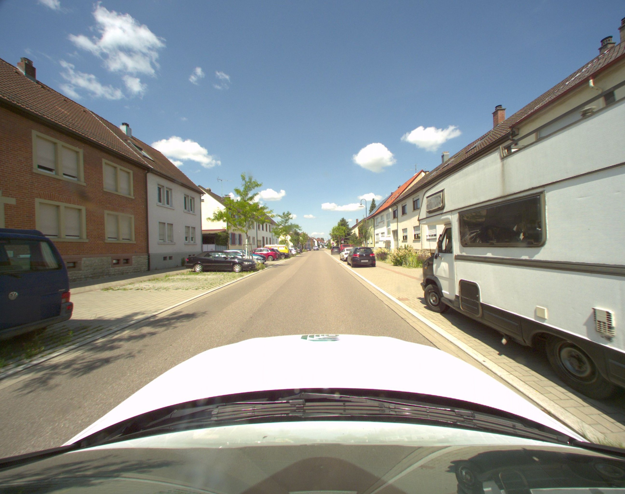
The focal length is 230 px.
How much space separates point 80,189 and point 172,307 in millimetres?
10745

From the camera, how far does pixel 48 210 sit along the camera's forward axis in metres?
10.6

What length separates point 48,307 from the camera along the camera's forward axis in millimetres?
4002

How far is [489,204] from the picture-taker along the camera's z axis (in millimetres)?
3127

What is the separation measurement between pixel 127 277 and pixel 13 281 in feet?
38.4

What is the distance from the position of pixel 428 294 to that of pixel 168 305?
6.92 metres

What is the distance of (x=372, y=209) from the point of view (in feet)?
253

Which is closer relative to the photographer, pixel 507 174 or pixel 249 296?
pixel 507 174

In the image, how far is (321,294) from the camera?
7.48 m

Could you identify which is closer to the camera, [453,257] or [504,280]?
[504,280]

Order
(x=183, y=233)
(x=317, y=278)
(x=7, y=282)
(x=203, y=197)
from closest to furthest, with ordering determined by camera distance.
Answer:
(x=7, y=282) → (x=317, y=278) → (x=183, y=233) → (x=203, y=197)

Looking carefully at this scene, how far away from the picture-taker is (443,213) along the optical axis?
4.35 m

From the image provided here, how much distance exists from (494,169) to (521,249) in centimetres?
108

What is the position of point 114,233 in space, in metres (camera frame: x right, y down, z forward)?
(-12.13, -0.69, 13.99)

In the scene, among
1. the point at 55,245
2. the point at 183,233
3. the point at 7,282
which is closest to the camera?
the point at 7,282

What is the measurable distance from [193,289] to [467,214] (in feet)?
30.5

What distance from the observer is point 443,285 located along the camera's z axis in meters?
4.80

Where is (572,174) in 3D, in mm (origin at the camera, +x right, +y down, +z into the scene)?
(2342, -646, 2143)

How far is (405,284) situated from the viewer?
347 inches

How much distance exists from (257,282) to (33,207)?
9.94m

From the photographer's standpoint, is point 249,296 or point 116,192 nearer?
point 249,296

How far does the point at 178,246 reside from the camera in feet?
66.3

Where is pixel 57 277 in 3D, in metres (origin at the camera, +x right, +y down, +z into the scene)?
(-4.60, 0.55, 4.14)
